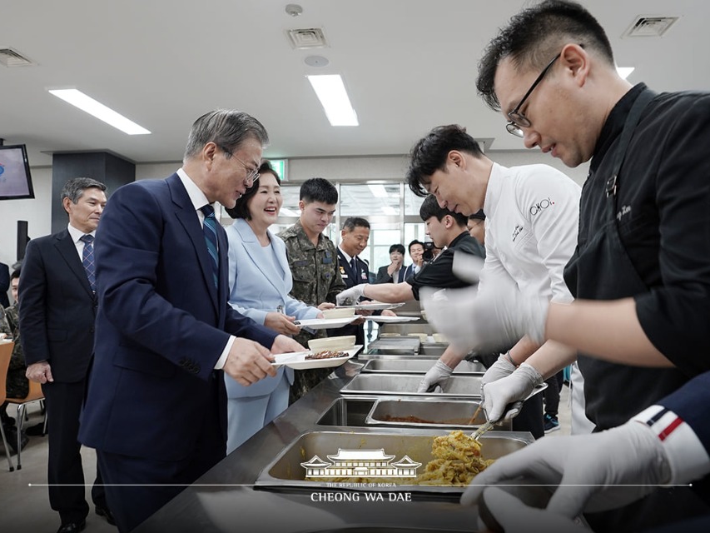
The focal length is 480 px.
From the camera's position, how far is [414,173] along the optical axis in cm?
198

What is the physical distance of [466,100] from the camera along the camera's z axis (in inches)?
216

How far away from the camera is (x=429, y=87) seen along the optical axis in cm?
509

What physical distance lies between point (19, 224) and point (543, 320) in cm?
924

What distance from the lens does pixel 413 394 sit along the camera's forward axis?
5.33 feet

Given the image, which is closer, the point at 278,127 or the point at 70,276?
the point at 70,276

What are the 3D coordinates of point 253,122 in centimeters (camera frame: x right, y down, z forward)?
(-32, -46, 152)

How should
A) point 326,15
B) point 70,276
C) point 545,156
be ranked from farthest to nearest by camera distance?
point 545,156 → point 326,15 → point 70,276

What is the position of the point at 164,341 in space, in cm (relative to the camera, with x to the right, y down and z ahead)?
(-47, 18, 119)

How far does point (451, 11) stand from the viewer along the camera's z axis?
3649 millimetres

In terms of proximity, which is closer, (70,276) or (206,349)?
(206,349)

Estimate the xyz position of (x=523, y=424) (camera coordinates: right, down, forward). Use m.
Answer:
(0.57, 0.54, 1.61)

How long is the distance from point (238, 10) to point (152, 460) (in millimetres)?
3388

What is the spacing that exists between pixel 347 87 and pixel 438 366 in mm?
4021

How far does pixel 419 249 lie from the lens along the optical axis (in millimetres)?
7202

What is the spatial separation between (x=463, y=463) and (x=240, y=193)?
3.50 feet

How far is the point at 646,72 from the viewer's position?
4.69 m

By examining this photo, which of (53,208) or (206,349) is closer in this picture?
(206,349)

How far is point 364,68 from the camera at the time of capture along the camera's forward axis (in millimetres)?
4656

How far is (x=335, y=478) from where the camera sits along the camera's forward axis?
825 millimetres

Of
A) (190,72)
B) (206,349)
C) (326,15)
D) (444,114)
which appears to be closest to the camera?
(206,349)

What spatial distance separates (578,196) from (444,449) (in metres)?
0.89

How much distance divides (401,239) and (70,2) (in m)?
5.80
